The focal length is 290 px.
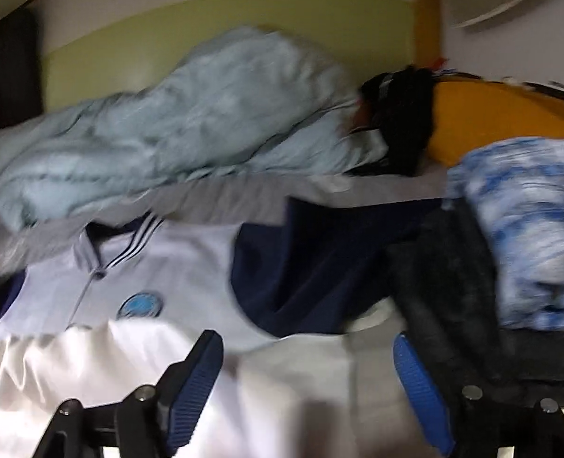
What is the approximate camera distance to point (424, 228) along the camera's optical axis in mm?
261

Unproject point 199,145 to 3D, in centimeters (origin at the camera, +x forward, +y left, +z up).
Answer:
(57.8, 17.5, 17.8)

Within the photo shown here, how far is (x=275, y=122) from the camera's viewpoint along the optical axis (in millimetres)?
583

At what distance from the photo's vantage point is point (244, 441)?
0.15 m

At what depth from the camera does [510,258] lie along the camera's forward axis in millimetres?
125

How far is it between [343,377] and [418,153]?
0.59 m

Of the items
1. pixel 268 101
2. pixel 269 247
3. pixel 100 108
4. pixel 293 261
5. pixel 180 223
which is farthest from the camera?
pixel 100 108

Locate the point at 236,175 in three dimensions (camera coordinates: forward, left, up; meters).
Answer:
(0.650, 0.106, 0.123)

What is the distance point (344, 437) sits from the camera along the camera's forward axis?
6.28 inches

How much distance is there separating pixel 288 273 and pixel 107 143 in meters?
0.61

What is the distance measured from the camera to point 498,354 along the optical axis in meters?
0.13

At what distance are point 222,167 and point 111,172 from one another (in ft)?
0.87

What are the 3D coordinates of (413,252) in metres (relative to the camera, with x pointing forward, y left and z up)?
(0.235, -0.115, -0.019)

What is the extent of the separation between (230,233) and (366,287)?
0.760 feet

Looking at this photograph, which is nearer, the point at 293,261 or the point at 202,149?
the point at 293,261

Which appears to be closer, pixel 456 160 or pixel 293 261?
pixel 293 261

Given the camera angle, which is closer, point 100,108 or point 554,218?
point 554,218

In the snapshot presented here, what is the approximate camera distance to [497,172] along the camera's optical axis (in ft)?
0.54

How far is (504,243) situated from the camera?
0.13 metres

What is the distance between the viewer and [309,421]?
16.8cm

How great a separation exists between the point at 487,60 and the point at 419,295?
37.25 inches

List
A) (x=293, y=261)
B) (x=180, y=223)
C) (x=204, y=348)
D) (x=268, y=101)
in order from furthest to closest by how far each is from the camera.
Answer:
(x=268, y=101), (x=180, y=223), (x=293, y=261), (x=204, y=348)

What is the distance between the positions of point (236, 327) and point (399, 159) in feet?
1.75
